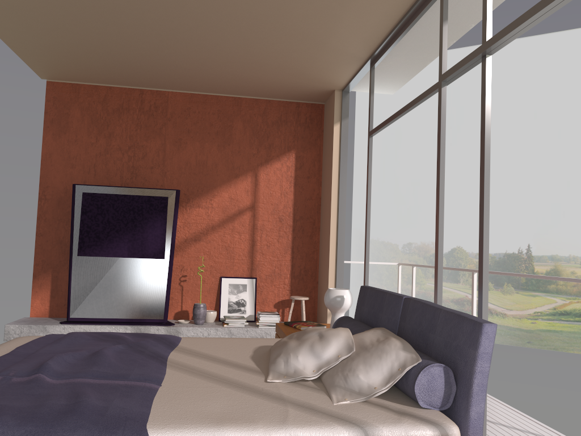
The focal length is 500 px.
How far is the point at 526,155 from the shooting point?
2057 centimetres

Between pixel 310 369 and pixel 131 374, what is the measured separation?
2.75 feet

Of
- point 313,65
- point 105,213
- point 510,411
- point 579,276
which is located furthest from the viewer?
point 579,276

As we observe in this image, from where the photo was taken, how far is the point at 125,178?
6251mm

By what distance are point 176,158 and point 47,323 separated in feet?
7.96

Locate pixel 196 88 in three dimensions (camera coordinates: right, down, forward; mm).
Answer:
(-1177, -1618, 6307)

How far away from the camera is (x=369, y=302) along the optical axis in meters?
3.36

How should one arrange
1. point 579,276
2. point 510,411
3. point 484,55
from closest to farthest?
point 484,55 → point 510,411 → point 579,276

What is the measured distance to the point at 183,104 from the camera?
641cm

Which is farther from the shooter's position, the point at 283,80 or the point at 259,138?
the point at 259,138

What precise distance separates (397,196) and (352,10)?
1965cm

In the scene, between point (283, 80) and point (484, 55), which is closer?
point (484, 55)

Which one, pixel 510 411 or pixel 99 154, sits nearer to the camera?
pixel 510 411

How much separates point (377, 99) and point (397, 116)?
2058 centimetres

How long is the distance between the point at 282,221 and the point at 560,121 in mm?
17733

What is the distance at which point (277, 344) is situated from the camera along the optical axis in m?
2.85

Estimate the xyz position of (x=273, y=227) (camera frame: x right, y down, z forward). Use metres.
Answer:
(-0.22, 0.13, 6.50)

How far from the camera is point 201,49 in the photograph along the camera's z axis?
503cm

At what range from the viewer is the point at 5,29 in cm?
473

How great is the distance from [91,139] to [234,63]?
7.05ft

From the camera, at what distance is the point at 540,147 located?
20.3 meters

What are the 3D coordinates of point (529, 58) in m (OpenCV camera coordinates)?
(9.87, -6.57, 20.76)

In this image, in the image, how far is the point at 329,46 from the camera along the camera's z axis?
4850 millimetres
